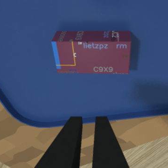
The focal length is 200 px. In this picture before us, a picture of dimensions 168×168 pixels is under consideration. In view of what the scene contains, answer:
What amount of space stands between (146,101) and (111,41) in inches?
4.68

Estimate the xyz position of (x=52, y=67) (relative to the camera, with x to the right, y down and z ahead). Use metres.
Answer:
(-0.039, -0.021, 0.256)

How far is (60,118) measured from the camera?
31.7 cm

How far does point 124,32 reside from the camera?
0.21 m

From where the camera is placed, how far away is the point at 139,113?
284 mm

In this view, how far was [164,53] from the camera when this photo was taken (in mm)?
224

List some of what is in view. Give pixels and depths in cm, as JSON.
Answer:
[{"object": "box", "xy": [92, 52], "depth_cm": 20.5}, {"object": "tray", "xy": [164, 61], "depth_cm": 23.0}]

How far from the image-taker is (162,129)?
31.0 centimetres

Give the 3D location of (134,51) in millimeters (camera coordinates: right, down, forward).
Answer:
(59, -37, 227)

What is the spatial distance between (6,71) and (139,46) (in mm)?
171

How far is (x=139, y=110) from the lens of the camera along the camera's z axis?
0.938ft

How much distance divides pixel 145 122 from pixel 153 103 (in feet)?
0.14

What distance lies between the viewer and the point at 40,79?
0.27m

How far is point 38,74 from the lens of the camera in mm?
266
